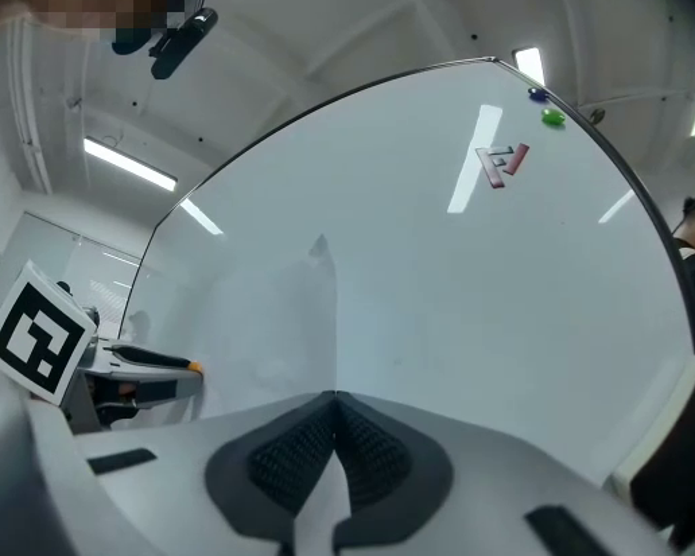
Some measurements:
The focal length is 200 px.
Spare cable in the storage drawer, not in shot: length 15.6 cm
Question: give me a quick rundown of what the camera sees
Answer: A fisheye view over a pair of dark, textured gripper fingers facing a large glossy board with a thin dark rim. A few small items sit near its upper right, and a square black-and-white marker is at the left. The room has a pale ceiling with strip lights, and part of a person shows at the right edge.

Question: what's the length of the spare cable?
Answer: 15.6 cm

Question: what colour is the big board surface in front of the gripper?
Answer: White

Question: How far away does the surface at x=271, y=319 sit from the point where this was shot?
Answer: 0.180m

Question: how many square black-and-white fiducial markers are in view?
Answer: One

